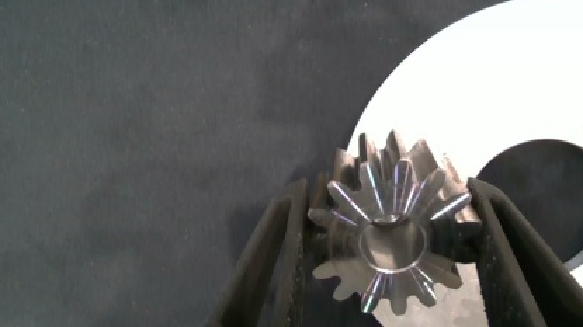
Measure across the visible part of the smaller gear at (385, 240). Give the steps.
Real size ≈ 4.3 cm
Edge pixels: (380, 299), (396, 136)
Size in the image = √((396 - 380)² + (299 - 136)²) = 164 px
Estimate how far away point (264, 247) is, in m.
0.10
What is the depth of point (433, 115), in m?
0.15
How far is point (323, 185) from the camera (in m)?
0.12
